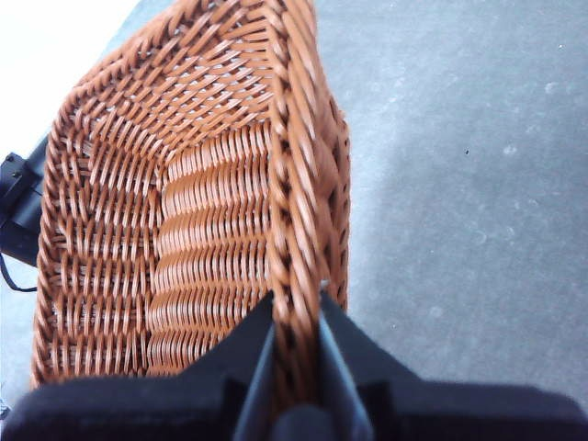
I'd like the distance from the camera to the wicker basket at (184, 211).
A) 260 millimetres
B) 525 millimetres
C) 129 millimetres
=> A)
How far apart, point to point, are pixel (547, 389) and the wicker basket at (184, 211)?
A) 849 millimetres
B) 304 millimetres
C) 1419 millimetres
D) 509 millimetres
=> B)
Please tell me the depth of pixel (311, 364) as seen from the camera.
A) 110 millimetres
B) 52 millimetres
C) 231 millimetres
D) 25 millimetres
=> A)
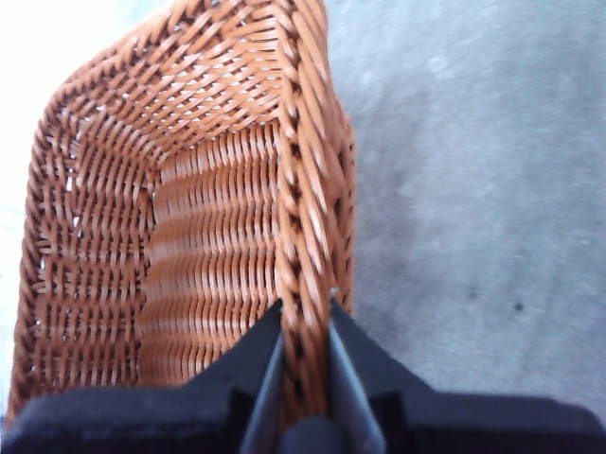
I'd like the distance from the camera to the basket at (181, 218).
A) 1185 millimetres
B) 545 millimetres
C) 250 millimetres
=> C)
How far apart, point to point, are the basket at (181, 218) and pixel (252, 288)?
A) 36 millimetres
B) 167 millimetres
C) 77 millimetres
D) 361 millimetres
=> C)
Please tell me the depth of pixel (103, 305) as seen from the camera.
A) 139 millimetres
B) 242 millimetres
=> B)
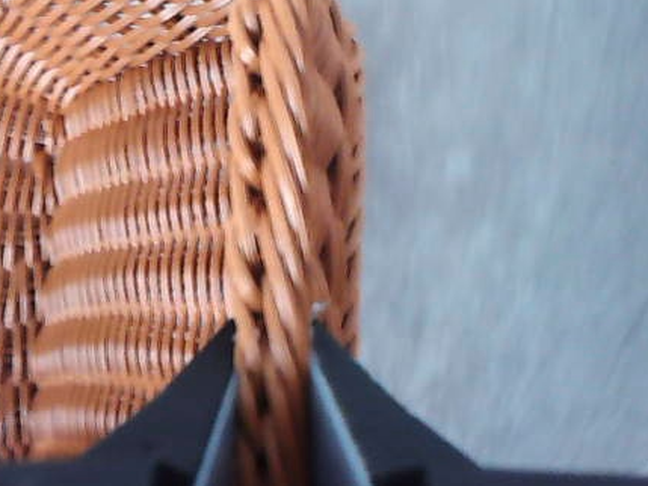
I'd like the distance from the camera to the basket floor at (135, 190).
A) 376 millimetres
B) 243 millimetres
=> B)
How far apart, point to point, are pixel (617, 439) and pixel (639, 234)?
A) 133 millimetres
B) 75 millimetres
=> B)
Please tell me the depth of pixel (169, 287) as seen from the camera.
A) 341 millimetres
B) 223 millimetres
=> B)
